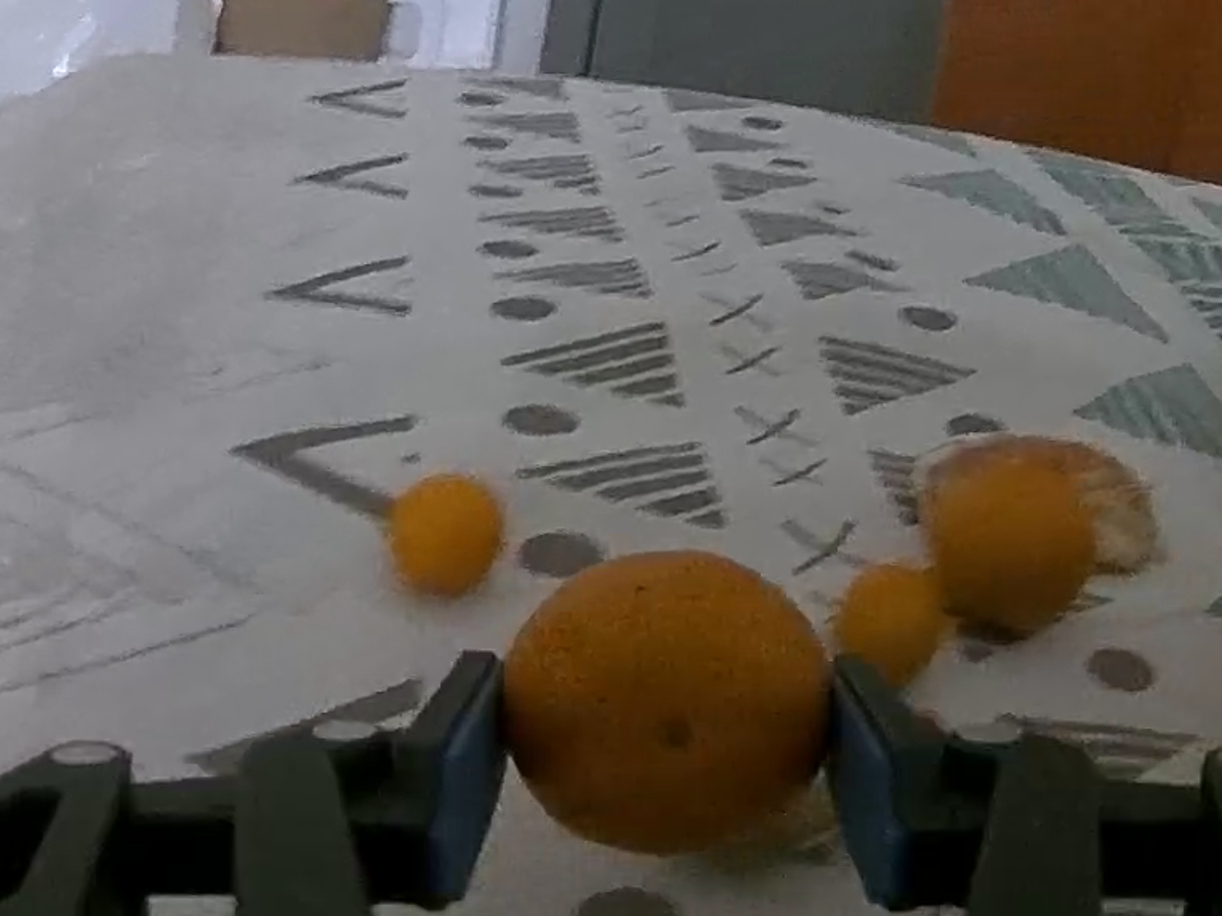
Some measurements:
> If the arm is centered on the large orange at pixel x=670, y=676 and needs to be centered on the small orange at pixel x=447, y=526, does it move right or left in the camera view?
left
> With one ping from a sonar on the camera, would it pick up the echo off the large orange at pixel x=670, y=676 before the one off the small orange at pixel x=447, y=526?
yes
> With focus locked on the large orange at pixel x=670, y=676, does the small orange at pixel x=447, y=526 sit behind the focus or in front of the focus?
behind the focus
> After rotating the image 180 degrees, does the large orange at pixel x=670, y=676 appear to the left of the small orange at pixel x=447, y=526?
yes
